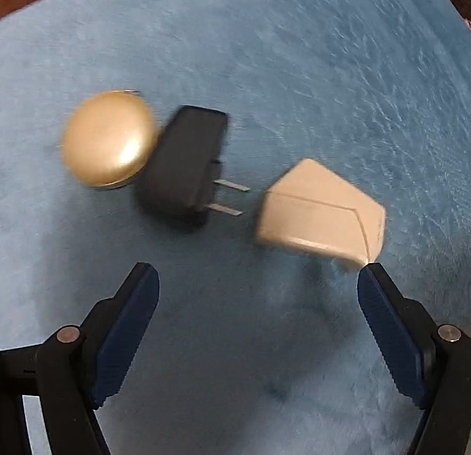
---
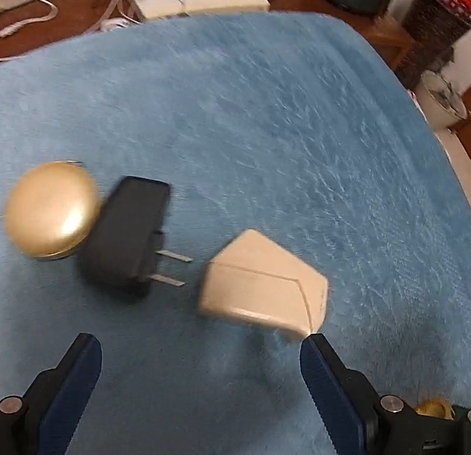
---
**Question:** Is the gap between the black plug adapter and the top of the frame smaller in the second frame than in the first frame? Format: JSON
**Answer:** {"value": "no"}

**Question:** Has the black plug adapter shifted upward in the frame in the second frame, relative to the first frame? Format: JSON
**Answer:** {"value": "no"}

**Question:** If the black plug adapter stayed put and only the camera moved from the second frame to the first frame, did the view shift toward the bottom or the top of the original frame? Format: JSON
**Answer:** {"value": "the bottom"}

